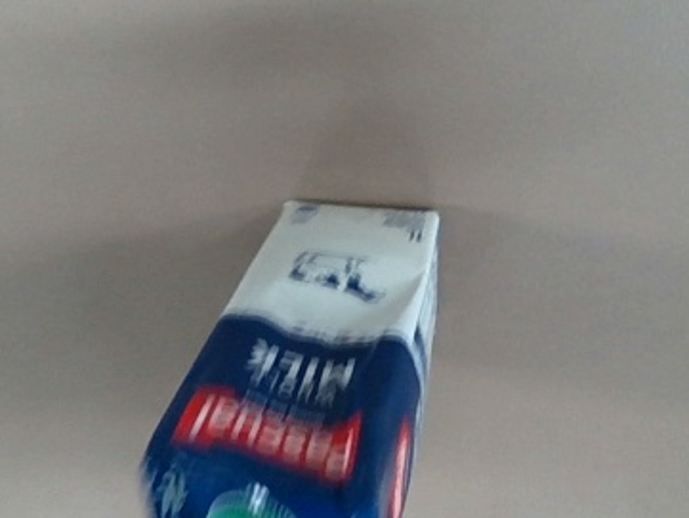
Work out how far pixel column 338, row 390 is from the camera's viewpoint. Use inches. 9.1
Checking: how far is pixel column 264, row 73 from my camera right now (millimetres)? 331
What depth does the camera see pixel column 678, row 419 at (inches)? 14.8
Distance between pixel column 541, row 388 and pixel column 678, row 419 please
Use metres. 0.069
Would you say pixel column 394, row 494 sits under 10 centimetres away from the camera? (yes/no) no
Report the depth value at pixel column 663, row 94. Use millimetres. 314
